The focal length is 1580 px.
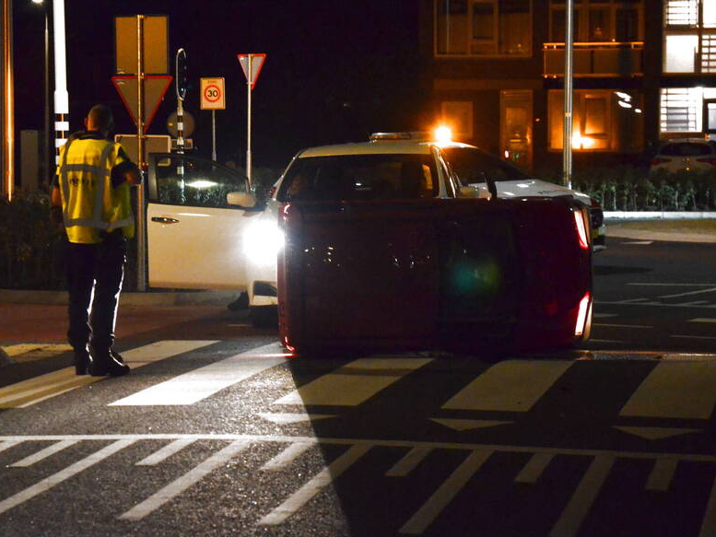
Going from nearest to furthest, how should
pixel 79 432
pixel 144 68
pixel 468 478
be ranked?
pixel 468 478
pixel 79 432
pixel 144 68

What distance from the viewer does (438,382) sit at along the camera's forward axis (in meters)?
10.7

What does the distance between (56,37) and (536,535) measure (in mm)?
16781

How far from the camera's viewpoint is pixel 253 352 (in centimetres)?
1248

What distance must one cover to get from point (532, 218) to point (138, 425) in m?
2.63

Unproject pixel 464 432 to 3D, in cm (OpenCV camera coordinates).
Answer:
(59, 91, 882)

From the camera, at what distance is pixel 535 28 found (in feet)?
174

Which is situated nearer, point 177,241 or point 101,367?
point 101,367

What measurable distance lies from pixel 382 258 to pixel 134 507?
2889mm

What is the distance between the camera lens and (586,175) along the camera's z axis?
119 feet

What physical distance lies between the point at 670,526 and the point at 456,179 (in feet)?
26.3

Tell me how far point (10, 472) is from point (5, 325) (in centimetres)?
749

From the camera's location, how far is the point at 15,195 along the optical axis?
19.3 meters

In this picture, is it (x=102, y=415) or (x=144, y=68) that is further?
(x=144, y=68)

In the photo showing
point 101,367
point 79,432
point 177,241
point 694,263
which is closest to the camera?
point 79,432

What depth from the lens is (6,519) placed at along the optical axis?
22.7 ft

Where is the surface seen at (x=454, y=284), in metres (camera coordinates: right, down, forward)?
(0.58, 0.09, 9.54)

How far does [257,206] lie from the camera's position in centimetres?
1456

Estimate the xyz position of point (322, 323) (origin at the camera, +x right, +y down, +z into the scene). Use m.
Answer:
(-0.21, 0.34, 9.65)

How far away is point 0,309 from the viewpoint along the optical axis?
16751mm

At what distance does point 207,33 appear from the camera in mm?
54791

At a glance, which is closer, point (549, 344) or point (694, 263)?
point (549, 344)

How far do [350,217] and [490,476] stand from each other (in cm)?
234
